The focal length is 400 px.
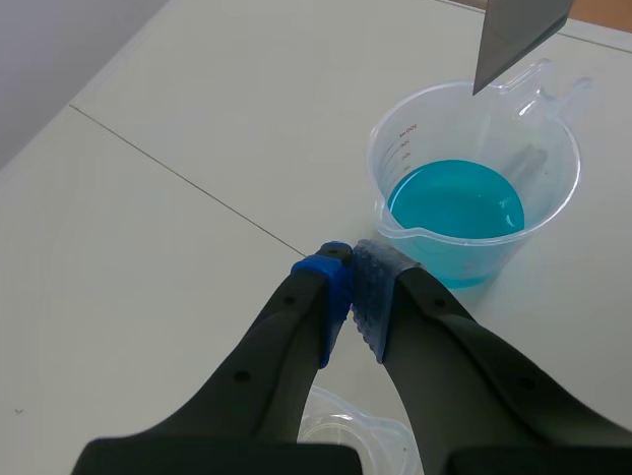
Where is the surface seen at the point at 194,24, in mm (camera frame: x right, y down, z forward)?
(-124, -216, 408)

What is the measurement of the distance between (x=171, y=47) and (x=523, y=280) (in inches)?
15.06

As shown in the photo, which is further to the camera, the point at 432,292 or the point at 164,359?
the point at 164,359

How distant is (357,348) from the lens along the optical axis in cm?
24.2

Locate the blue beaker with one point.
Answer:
[474, 191]

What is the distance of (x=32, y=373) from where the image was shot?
0.932 feet

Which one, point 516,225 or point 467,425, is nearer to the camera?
point 467,425

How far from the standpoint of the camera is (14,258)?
13.12 inches

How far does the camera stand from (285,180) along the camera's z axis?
12.00 inches

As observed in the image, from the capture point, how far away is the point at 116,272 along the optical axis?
0.30 metres

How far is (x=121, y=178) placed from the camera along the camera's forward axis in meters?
0.34

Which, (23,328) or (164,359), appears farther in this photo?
(23,328)

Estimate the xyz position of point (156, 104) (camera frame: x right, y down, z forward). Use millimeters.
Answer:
(-147, -124, 372)

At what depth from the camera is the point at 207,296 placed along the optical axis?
0.28 m

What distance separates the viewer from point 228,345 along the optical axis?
262 millimetres

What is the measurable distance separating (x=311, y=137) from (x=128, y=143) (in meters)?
0.17

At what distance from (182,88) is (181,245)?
162mm

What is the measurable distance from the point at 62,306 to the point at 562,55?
42.2cm
